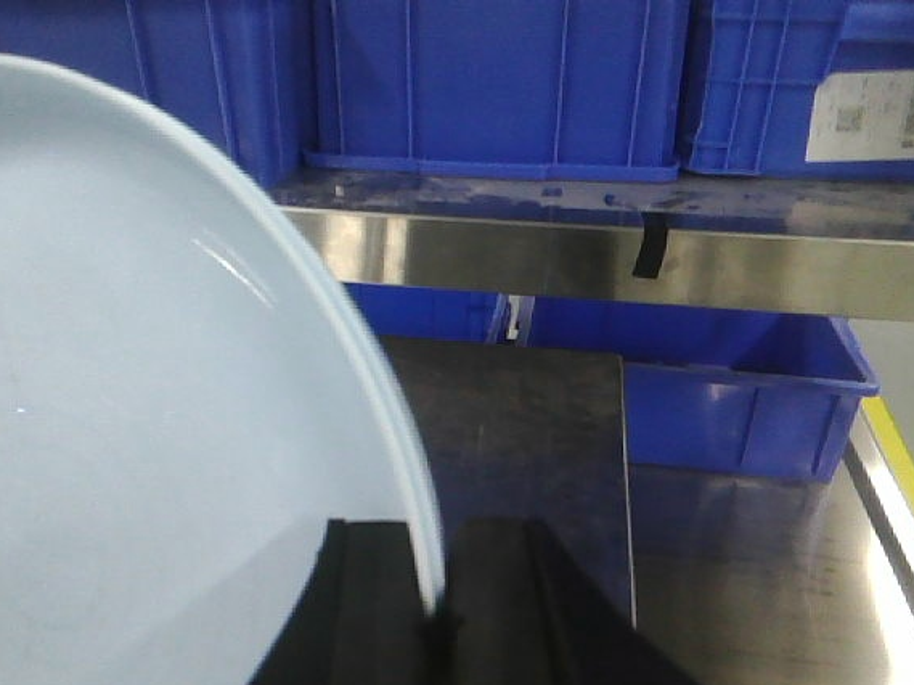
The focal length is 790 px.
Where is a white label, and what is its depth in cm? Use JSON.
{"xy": [873, 118], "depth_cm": 68.6}
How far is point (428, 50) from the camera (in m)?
0.714
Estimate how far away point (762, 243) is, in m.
0.553
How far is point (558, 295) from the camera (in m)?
0.600
